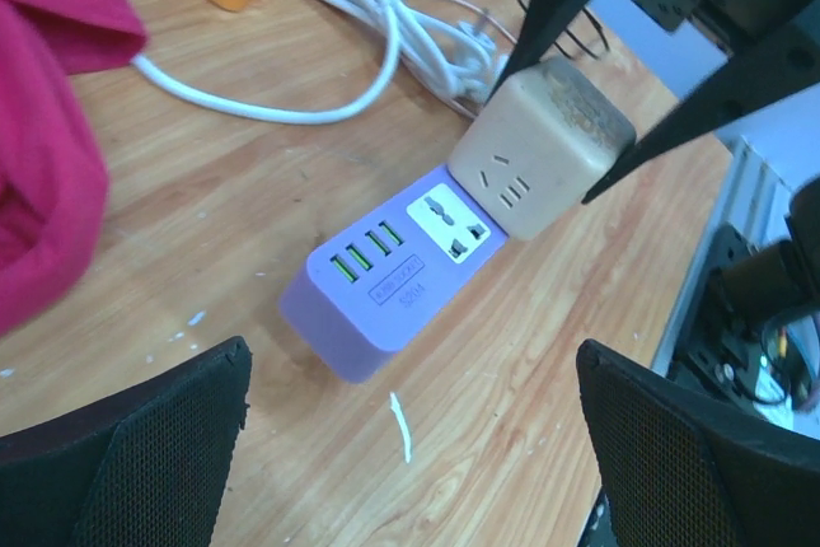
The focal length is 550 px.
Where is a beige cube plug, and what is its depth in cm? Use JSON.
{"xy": [547, 138], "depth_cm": 22.4}
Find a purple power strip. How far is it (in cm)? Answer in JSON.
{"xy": [378, 279], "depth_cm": 21.0}
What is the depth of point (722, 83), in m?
0.186
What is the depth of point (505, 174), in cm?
24.4
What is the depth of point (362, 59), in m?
0.380
